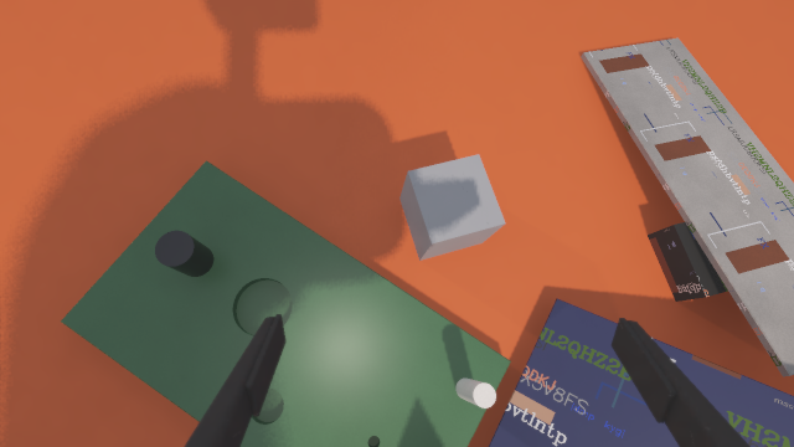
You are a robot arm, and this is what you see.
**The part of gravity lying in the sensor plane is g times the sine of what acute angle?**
Approximately 18°

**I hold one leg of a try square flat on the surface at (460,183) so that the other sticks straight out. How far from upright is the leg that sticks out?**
Approximately 0°

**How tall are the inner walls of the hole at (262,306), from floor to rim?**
Approximately 0.6 cm

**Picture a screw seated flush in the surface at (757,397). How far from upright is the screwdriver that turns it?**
Approximately 28°

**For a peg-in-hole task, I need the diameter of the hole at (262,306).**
Approximately 2.5 cm

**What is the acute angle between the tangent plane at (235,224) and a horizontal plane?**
Approximately 0°

